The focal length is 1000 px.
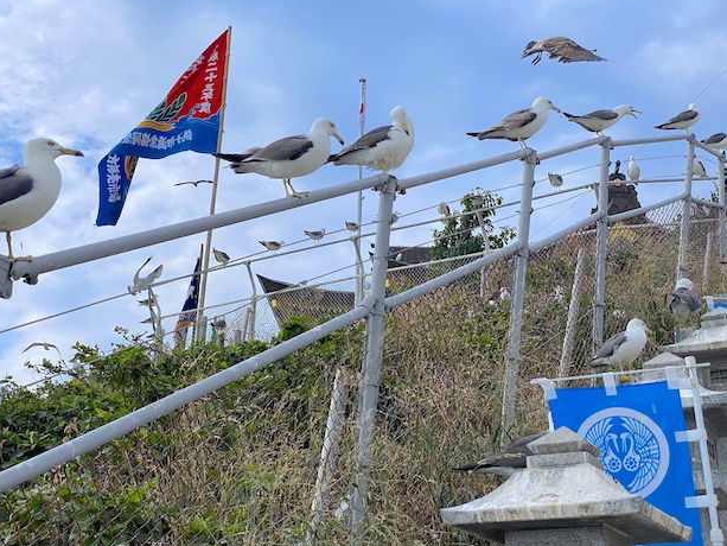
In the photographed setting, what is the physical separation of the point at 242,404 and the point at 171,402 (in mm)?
3000

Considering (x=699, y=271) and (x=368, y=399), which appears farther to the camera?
(x=699, y=271)

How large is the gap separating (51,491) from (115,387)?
3.42 m

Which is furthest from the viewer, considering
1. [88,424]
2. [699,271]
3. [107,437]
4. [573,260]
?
[699,271]

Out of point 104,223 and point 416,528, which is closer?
point 416,528

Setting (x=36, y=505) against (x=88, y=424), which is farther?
(x=88, y=424)

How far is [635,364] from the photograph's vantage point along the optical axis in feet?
29.0

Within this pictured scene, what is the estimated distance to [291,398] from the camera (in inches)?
264

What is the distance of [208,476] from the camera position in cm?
492

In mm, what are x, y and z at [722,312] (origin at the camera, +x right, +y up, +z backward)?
(2954, -327, -8203)

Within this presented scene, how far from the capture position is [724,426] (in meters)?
6.82

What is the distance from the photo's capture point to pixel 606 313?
30.9 feet

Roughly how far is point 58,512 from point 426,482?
1.85m

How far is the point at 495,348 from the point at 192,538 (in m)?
3.85

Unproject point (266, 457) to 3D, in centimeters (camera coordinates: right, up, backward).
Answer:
(-47, -89, -484)

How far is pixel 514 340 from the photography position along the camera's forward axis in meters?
6.72

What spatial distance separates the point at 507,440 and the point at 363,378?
4.15 feet

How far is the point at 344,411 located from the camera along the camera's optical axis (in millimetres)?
5070

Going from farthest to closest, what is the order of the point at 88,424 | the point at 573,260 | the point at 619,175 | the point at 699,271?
the point at 619,175 > the point at 699,271 > the point at 573,260 > the point at 88,424

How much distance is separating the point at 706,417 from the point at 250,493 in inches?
133

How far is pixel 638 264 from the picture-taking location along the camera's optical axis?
35.7 ft

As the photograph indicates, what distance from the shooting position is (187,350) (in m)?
9.63

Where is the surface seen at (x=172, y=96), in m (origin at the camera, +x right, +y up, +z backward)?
(-3.20, 2.95, -16.79)
